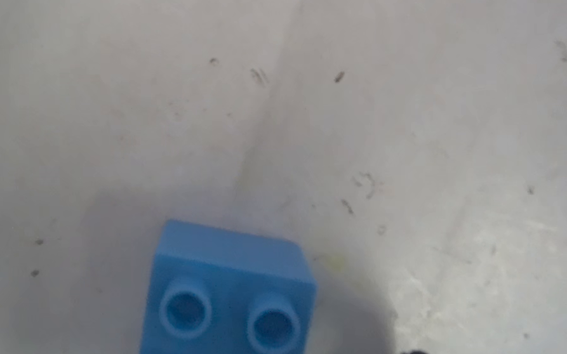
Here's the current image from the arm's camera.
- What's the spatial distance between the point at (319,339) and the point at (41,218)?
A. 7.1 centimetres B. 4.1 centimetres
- A.
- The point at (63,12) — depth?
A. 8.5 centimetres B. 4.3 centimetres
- A.
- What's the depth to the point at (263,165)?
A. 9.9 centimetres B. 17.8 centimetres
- A.
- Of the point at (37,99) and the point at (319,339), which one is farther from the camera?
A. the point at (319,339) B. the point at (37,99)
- A.
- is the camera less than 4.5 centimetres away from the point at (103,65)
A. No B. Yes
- A.
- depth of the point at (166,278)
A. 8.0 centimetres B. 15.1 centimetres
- A.
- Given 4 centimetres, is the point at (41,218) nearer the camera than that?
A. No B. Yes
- A.
